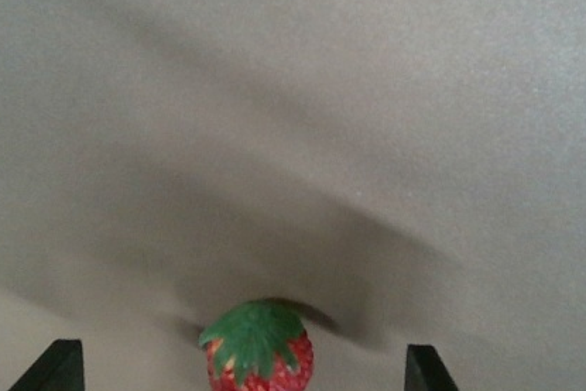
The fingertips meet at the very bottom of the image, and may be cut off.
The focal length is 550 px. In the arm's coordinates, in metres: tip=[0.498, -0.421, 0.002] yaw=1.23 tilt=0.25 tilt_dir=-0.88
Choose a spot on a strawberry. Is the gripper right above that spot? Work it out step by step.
Strawberry: at (257, 346)
Spot straight below the gripper: (245, 375)
Offset right in the image ≈ 0.005 m
Offset up in the image ≈ 0.015 m
Image right, in the arm's axes = (cos(yaw), sin(yaw)) = (cos(1.23), sin(1.23)) = (0.334, 0.942)
Image up, in the arm's axes = (-sin(yaw), cos(yaw)) = (-0.942, 0.334)
Move = offset right * image right + offset up * image up = 0.005 * (0.334, 0.942) + 0.015 * (-0.942, 0.334) = (-0.012, 0.010) m
New position = tip + move = (0.498, -0.421) + (-0.012, 0.010) = (0.486, -0.411) m
Distance to move = sqrt((-0.012)^2 + 0.010^2) = 0.016 m
Lined up (within 0.02 m)? 0.016 < 0.02, so yes
